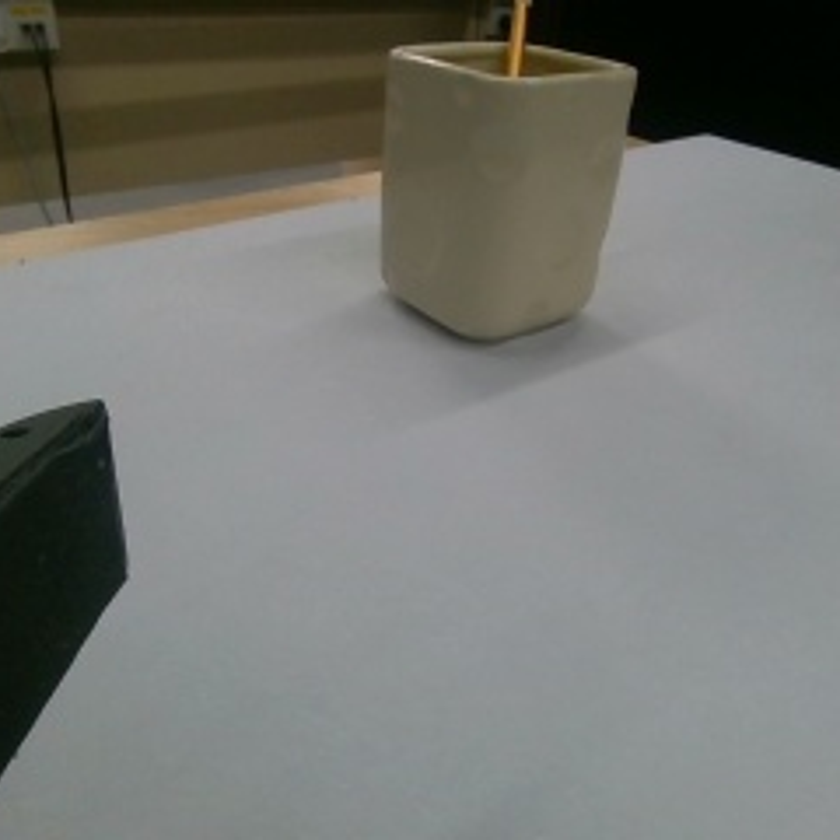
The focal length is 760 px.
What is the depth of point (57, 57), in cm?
137.2
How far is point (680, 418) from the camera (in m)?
0.288
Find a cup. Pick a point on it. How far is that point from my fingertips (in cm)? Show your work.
Where the fingertips would meet: at (485, 463), depth ≈ 11.2 cm
Cup: at (502, 155), depth ≈ 27.8 cm
Forward = object depth - fingertip depth = 27.8 - 11.2 = 16.6 cm
Right of the fingertips ≈ 2.2 cm
Down from the fingertips ≈ -10.3 cm
Straight-line distance = √(forward² + right² + down²) = √(16.6² + 2.2² + (-10.3)²) = 19.7 cm
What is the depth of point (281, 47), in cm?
158.3
